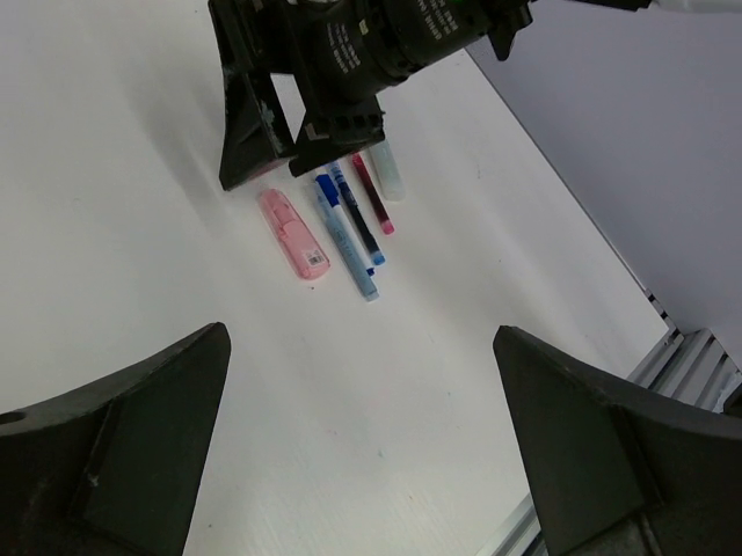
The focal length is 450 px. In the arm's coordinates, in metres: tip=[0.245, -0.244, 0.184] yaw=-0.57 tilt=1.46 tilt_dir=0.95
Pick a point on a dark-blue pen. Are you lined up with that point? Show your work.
Dark-blue pen: at (336, 173)
Where the gripper would land if lowered straight down: (235, 449)
Offset right in the picture ≈ 0.047 m
Offset up in the picture ≈ 0.253 m
Picture right, in the arm's axes = (cos(yaw), sin(yaw)) = (cos(-0.57), sin(-0.57)) = (0.842, -0.540)
Picture up, in the arm's axes = (-sin(yaw), cos(yaw)) = (0.540, 0.842)
Move = offset right * picture right + offset up * picture up = 0.047 * (0.842, -0.540) + 0.253 * (0.540, 0.842) = (0.176, 0.188) m
Target = tip + move = (0.245, -0.244) + (0.176, 0.188) = (0.421, -0.056) m
Distance to move = sqrt(0.176^2 + 0.188^2) = 0.258 m
Lined up (within 0.02 m)? 0.258 >= 0.02, so no
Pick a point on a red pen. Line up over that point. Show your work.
Red pen: at (362, 170)
Where the gripper would land if lowered straight down: (235, 449)
Offset right in the picture ≈ 0.073 m
Offset up in the picture ≈ 0.269 m
Picture right, in the arm's axes = (cos(yaw), sin(yaw)) = (cos(-0.57), sin(-0.57)) = (0.842, -0.540)
Picture up, in the arm's axes = (-sin(yaw), cos(yaw)) = (0.540, 0.842)
Move = offset right * picture right + offset up * picture up = 0.073 * (0.842, -0.540) + 0.269 * (0.540, 0.842) = (0.207, 0.187) m
Target = tip + move = (0.245, -0.244) + (0.207, 0.187) = (0.452, -0.057) m
Distance to move = sqrt(0.207^2 + 0.187^2) = 0.279 m
Lined up to begin with (within 0.02 m)? 0.279 >= 0.02, so no
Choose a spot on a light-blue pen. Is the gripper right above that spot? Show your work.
Light-blue pen: at (336, 228)
Where the gripper would land if lowered straight down: (235, 449)
Offset right in the picture ≈ 0.052 m
Offset up in the picture ≈ 0.190 m
Picture right, in the arm's axes = (cos(yaw), sin(yaw)) = (cos(-0.57), sin(-0.57)) = (0.842, -0.540)
Picture up, in the arm's axes = (-sin(yaw), cos(yaw)) = (0.540, 0.842)
Move = offset right * picture right + offset up * picture up = 0.052 * (0.842, -0.540) + 0.190 * (0.540, 0.842) = (0.146, 0.132) m
Target = tip + move = (0.245, -0.244) + (0.146, 0.132) = (0.391, -0.112) m
Distance to move = sqrt(0.146^2 + 0.132^2) = 0.197 m
Lined up (within 0.02 m)? 0.197 >= 0.02, so no
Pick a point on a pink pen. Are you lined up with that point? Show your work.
Pink pen: at (303, 249)
Where the gripper would land if lowered straight down: (235, 449)
Offset right in the picture ≈ 0.025 m
Offset up in the picture ≈ 0.159 m
Picture right, in the arm's axes = (cos(yaw), sin(yaw)) = (cos(-0.57), sin(-0.57)) = (0.842, -0.540)
Picture up, in the arm's axes = (-sin(yaw), cos(yaw)) = (0.540, 0.842)
Move = offset right * picture right + offset up * picture up = 0.025 * (0.842, -0.540) + 0.159 * (0.540, 0.842) = (0.107, 0.120) m
Target = tip + move = (0.245, -0.244) + (0.107, 0.120) = (0.352, -0.124) m
Distance to move = sqrt(0.107^2 + 0.120^2) = 0.161 m
Lined up (within 0.02 m)? 0.161 >= 0.02, so no
